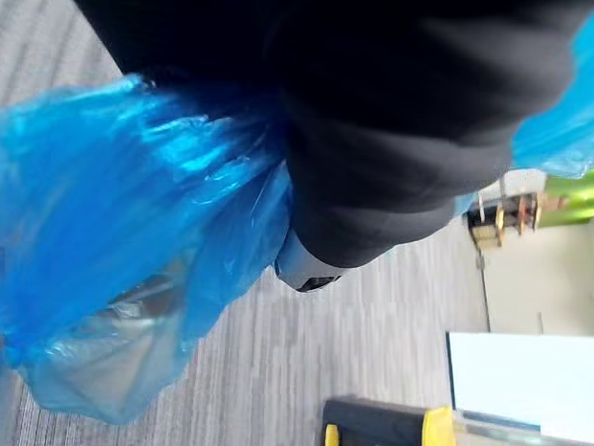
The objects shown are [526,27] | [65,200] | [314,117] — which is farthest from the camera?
[65,200]

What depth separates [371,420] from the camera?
987 mm

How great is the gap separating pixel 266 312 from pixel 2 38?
2.596 ft

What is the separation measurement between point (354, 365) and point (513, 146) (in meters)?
1.234

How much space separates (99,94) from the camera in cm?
8.7

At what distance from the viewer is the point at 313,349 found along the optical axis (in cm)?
100.7

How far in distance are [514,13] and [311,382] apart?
1.097m

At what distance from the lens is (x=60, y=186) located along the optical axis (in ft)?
0.361

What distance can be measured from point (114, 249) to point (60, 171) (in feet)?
0.111

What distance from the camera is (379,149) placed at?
0.072 m

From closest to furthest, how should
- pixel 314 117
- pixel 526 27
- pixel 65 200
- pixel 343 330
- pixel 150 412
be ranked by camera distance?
pixel 526 27 → pixel 314 117 → pixel 65 200 → pixel 150 412 → pixel 343 330

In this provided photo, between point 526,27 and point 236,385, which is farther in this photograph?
point 236,385

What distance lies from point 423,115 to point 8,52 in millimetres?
712

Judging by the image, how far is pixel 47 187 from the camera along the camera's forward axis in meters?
0.110

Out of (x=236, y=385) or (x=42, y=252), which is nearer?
(x=42, y=252)

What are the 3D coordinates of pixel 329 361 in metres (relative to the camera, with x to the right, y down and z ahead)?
(0.124, 0.522, 1.069)

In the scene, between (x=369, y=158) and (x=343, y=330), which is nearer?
(x=369, y=158)

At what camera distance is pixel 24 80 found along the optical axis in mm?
507

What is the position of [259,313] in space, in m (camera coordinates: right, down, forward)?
(-0.109, 0.267, 0.845)

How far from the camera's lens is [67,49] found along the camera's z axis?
0.563 metres

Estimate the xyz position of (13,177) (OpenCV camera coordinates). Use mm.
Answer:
(-95, -15, 100)

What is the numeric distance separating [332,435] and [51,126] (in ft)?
3.979

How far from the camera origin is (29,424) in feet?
1.483
